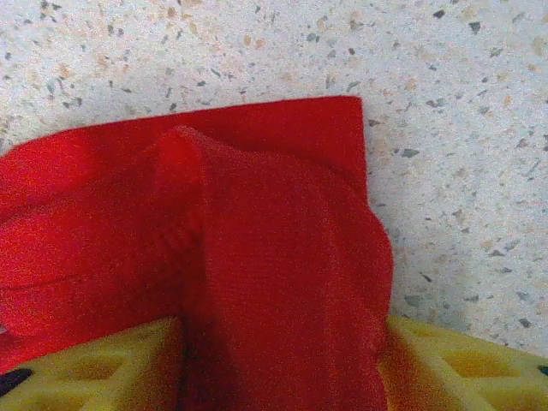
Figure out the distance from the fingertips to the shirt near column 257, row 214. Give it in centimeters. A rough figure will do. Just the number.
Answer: 4
